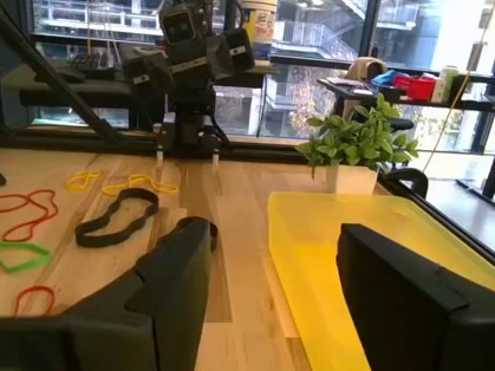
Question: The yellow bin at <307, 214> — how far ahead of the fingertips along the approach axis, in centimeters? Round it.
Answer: 33cm.

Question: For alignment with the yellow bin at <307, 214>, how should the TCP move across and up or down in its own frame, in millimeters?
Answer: Right by 66mm, then down by 164mm.

